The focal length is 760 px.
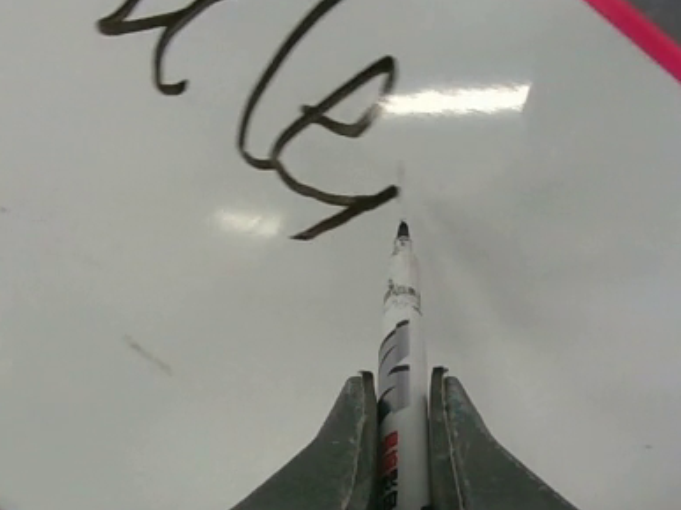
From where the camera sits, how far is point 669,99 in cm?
17.6

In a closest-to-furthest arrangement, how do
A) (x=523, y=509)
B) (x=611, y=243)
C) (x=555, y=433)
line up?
(x=523, y=509) < (x=611, y=243) < (x=555, y=433)

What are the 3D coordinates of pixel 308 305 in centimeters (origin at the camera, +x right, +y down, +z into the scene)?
(-0.9, 1.5, 23.1)

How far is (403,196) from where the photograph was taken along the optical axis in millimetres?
208

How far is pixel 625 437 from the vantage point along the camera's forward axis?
0.686 feet

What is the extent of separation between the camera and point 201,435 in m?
0.263

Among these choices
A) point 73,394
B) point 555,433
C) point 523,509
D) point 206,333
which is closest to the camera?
point 523,509

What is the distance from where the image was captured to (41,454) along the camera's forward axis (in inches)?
11.52

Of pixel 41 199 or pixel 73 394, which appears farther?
pixel 73 394

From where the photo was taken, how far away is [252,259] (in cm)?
23.2

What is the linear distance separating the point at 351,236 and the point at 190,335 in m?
0.068

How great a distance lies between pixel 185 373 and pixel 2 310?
0.230 ft

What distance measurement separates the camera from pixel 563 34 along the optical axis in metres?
0.180

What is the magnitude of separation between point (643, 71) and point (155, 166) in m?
0.139

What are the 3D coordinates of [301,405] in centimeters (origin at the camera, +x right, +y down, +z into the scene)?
(-1.2, 4.9, 24.4)

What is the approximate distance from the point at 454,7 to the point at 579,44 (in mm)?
32

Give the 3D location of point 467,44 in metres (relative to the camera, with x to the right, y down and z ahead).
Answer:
(0.032, -0.052, 0.189)

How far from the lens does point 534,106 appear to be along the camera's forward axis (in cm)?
18.8

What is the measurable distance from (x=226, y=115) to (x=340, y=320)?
67 mm

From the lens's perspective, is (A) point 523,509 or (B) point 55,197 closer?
(A) point 523,509

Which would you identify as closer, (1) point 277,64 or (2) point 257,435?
(1) point 277,64

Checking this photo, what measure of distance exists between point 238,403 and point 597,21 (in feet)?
0.522

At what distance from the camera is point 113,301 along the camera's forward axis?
10.06 inches
